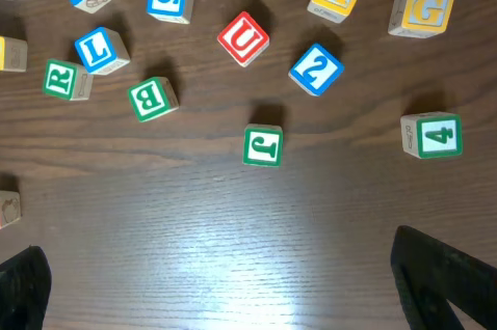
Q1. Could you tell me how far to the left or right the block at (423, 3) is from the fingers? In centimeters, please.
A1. right 15.1 cm

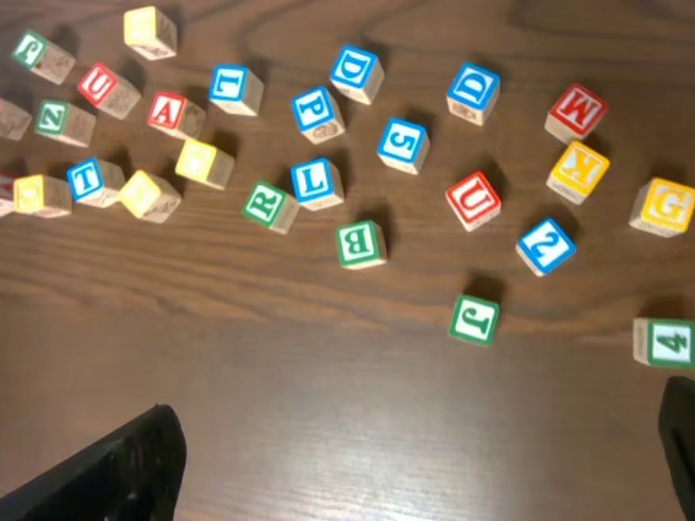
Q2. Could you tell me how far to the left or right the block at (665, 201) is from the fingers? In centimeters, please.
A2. right 17.4 cm

